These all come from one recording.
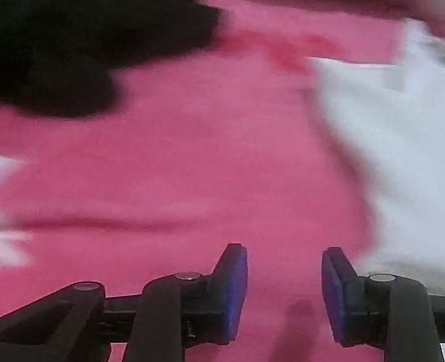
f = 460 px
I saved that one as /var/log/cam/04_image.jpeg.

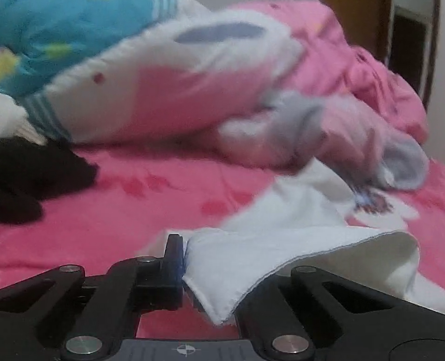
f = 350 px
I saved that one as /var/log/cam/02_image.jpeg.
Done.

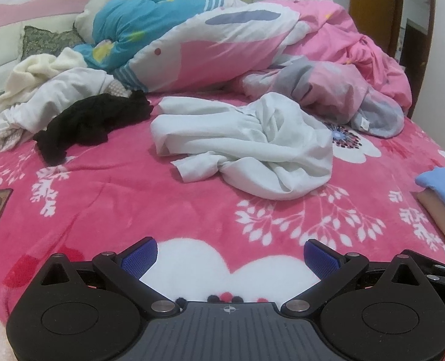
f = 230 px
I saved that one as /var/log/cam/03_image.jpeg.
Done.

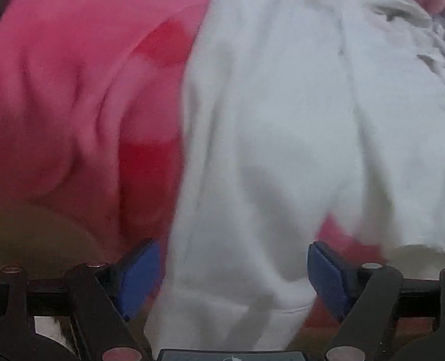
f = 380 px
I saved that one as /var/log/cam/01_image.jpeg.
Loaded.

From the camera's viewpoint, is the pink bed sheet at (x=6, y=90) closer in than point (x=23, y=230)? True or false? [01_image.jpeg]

True.

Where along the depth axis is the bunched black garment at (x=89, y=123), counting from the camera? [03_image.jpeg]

The estimated depth of the bunched black garment at (x=89, y=123) from the camera is 15.4 in.

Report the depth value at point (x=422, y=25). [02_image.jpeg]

From the lens, point (x=422, y=25) is about 85.9 in away.

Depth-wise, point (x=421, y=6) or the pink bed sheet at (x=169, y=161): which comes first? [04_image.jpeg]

Between point (x=421, y=6) and the pink bed sheet at (x=169, y=161), the one more in the foreground is the pink bed sheet at (x=169, y=161).

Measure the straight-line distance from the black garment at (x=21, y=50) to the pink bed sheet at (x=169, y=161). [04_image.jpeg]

From the black garment at (x=21, y=50) to the pink bed sheet at (x=169, y=161) it is 4.4 in.

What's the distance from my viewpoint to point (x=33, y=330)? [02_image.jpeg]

The depth of point (x=33, y=330) is 2.3 in.

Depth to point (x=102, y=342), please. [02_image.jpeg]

The z-distance from the camera to point (x=102, y=342) is 2.4 in.

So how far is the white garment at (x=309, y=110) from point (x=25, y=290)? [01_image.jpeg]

From the white garment at (x=309, y=110) to point (x=25, y=290) it is 7.4 in.

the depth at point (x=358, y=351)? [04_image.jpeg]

The scene depth at point (x=358, y=351) is 6.3 in.

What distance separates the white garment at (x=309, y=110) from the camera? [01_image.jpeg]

In camera coordinates, the white garment at (x=309, y=110) has a depth of 8.8 in.

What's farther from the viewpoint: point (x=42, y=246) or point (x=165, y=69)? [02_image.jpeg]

Looking at point (x=42, y=246) and point (x=165, y=69), the one further back is point (x=165, y=69).

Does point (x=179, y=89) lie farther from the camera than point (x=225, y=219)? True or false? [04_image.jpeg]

True.

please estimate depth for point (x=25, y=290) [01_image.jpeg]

The z-distance from the camera to point (x=25, y=290) is 3.3 in.

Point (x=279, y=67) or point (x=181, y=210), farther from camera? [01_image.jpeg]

Between point (x=181, y=210) and point (x=279, y=67), the one that lies farther from the camera is point (x=279, y=67).

